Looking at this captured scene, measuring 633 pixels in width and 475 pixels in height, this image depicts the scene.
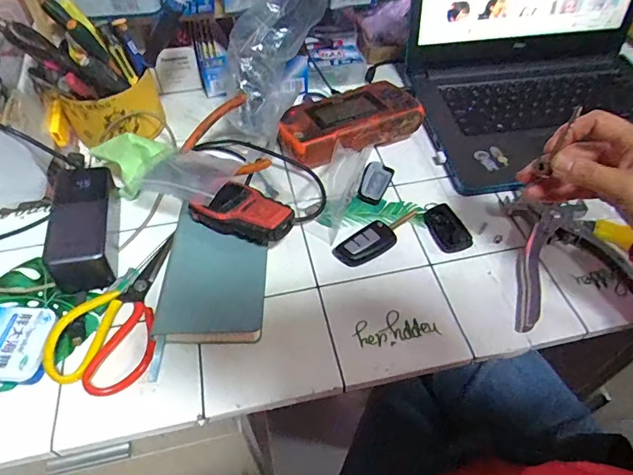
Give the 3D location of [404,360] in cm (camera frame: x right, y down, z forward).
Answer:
(7.9, 11.0, 40.5)

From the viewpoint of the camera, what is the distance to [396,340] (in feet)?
1.371

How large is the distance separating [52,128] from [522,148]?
1.844 feet

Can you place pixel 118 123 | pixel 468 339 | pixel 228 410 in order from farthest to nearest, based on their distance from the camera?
pixel 118 123 > pixel 468 339 > pixel 228 410

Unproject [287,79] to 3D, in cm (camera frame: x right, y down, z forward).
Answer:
(-3.9, -21.0, 60.0)

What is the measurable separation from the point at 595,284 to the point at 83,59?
22.07 inches

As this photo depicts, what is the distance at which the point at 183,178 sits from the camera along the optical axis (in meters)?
0.460

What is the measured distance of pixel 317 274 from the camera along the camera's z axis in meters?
0.465

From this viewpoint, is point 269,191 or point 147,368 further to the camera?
point 269,191

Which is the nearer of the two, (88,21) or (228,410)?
(228,410)

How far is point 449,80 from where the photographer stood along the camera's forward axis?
640 millimetres

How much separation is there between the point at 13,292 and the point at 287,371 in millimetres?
282

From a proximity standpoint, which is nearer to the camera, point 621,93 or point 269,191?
point 269,191

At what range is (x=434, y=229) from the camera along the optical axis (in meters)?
0.494

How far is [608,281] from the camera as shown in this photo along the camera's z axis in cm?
44.7

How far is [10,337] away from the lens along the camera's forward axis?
15.52 inches

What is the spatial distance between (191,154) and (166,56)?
0.624 ft

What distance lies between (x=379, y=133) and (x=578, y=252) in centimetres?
25.5

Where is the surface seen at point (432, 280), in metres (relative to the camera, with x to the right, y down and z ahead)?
(0.118, 0.044, 0.460)

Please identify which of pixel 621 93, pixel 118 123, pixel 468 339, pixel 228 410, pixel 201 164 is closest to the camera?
pixel 228 410

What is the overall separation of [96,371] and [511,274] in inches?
15.87

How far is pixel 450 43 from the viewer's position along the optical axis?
689mm

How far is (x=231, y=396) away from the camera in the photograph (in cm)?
38.7
